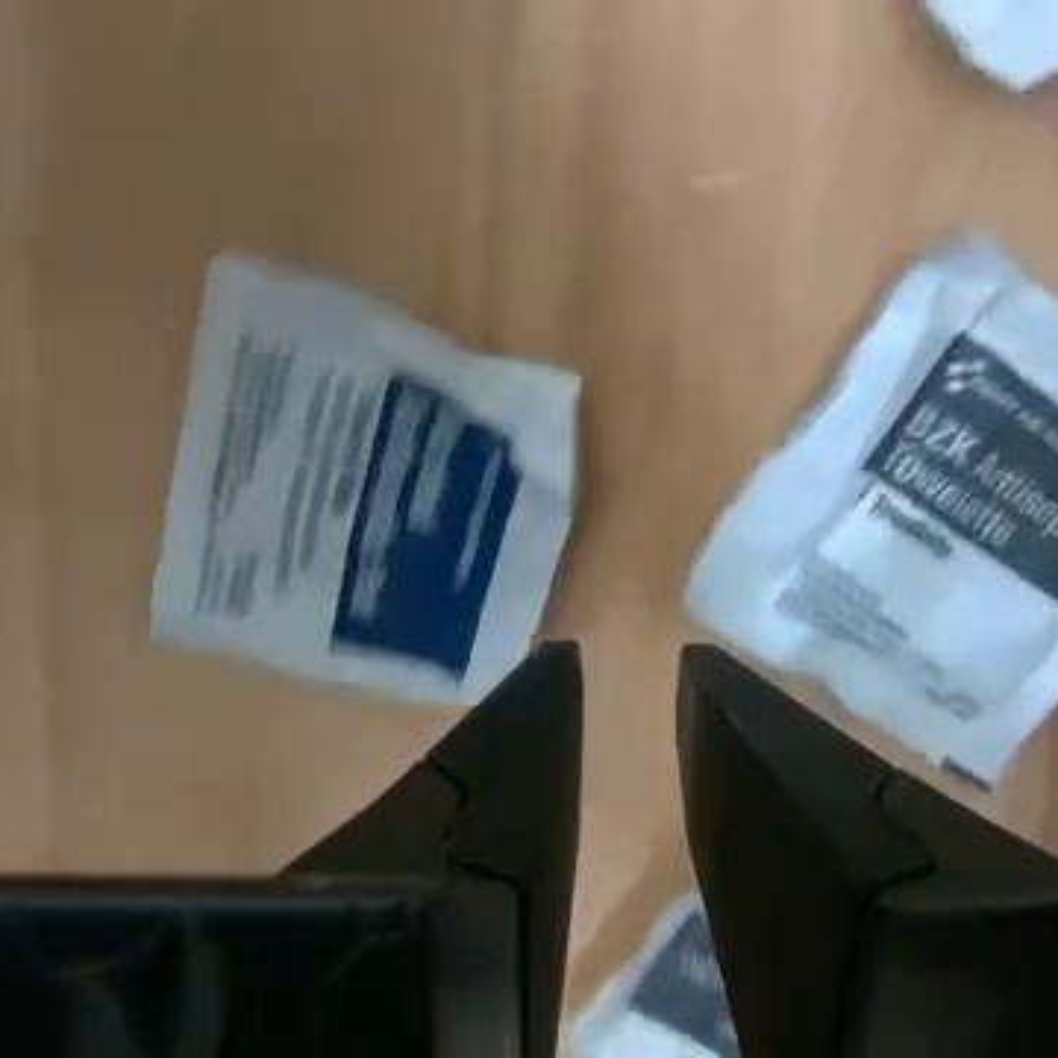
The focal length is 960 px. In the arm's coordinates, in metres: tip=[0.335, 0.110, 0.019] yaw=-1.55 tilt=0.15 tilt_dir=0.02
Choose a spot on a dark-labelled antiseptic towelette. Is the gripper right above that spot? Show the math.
Dark-labelled antiseptic towelette: pixel (977, 515)
Going straight down, the gripper lands at: (633, 660)
Error right in the image ≈ 0.042 m
Error up in the image ≈ 0.019 m
Image right, in the arm's axes = (cos(yaw), sin(yaw)) = (cos(-1.55), sin(-1.55)) = (0.021, -1.000)
Image up, in the arm's axes = (-sin(yaw), cos(yaw)) = (1.000, 0.021)
Move = error right × image right + error up × image up = 0.042 × (0.021, -1.000) + 0.019 × (1.000, 0.021) = (0.020, -0.042) m
Goal = tip + move = (0.335, 0.110) + (0.020, -0.042) = (0.355, 0.068) m
Length of the move = √(0.020² + (-0.042)²) = 0.047 m
Lined up (within 0.02 m)? 0.047 ≥ 0.02, so no
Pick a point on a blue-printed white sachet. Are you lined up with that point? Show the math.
Blue-printed white sachet: pixel (357, 515)
Going straight down, the gripper lands at: (633, 660)
Error right in the image ≈ -0.034 m
Error up in the image ≈ 0.020 m
Image right, in the arm's axes = (cos(yaw), sin(yaw)) = (cos(-1.55), sin(-1.55)) = (0.021, -1.000)
Image up, in the arm's axes = (-sin(yaw), cos(yaw)) = (1.000, 0.021)
Move = error right × image right + error up × image up = -0.034 × (0.021, -1.000) + 0.020 × (1.000, 0.021) = (0.019, 0.034) m
Goal = tip + move = (0.335, 0.110) + (0.019, 0.034) = (0.354, 0.144) m
Length of the move = √(0.019² + 0.034²) = 0.039 m
Lined up (within 0.02 m)? 0.039 ≥ 0.02, so no
